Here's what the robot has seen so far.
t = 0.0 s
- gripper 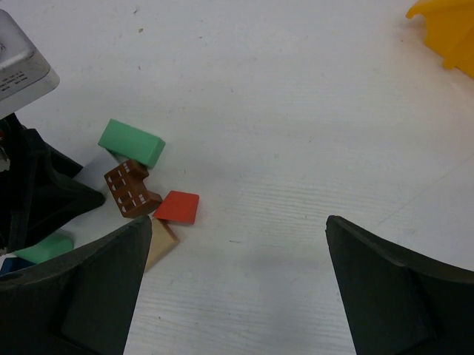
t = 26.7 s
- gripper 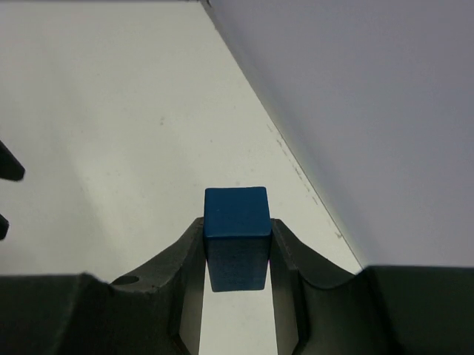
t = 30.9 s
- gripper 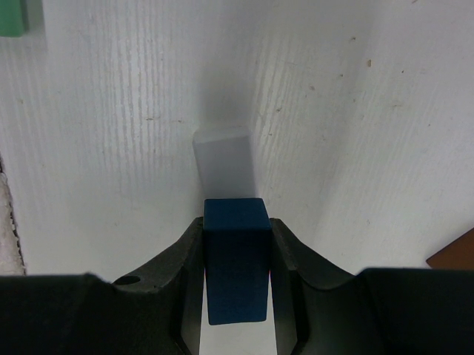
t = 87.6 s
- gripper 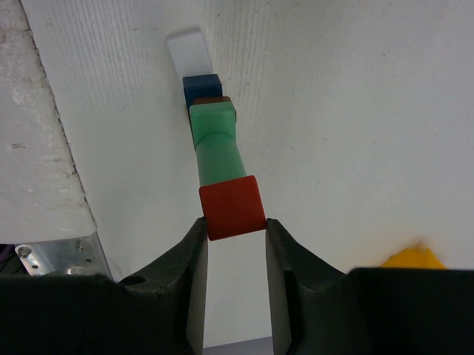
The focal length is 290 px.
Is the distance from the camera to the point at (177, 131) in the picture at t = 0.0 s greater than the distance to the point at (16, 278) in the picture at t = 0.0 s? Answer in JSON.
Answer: {"result": true}
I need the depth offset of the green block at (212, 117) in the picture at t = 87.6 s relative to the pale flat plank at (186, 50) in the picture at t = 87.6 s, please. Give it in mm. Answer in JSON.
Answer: {"result_mm": -47}
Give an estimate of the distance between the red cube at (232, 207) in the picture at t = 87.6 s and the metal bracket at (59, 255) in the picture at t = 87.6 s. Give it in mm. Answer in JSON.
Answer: {"result_mm": 297}
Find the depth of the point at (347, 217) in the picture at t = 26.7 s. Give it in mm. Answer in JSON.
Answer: {"result_mm": 601}
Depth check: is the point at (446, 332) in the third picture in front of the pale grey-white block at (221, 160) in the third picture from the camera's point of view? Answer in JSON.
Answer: {"result": true}
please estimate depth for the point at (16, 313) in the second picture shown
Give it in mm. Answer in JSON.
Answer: {"result_mm": 32}
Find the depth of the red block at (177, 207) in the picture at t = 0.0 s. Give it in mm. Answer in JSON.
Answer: {"result_mm": 251}
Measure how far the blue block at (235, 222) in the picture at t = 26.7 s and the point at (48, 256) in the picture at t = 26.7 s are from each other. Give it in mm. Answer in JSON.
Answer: {"result_mm": 360}
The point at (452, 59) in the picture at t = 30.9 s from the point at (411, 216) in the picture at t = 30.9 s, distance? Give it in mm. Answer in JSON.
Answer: {"result_mm": 97}
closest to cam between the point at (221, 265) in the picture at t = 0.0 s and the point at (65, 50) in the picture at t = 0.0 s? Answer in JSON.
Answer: {"result": "point at (221, 265) in the picture at t = 0.0 s"}
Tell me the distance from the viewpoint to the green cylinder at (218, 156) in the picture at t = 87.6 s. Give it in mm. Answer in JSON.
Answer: {"result_mm": 178}
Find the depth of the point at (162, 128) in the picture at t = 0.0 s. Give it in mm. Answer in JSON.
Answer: {"result_mm": 279}
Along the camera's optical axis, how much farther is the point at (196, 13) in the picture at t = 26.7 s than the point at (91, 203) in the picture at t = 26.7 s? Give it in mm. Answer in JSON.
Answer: {"result_mm": 232}
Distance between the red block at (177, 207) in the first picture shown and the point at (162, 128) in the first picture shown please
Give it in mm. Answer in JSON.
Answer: {"result_mm": 81}
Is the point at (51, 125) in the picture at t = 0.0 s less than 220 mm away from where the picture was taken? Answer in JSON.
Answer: {"result": false}
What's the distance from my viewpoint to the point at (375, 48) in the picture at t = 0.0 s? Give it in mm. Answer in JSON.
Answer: {"result_mm": 267}
